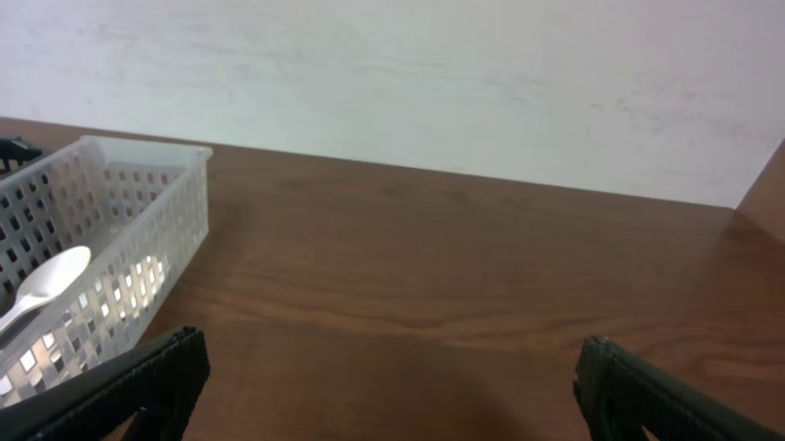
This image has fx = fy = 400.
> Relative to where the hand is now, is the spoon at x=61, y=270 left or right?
Left.
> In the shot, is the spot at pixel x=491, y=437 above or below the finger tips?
Below.
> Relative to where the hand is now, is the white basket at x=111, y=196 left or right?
Left.
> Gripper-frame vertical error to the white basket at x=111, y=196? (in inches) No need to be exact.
3 inches down.
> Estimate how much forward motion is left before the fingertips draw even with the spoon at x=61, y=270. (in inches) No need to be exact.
Approx. 8 inches.
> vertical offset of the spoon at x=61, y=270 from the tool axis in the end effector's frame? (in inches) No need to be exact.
4 inches down.
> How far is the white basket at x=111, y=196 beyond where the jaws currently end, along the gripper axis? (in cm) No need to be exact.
Approx. 29 centimeters.
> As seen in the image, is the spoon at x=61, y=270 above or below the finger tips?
Above.
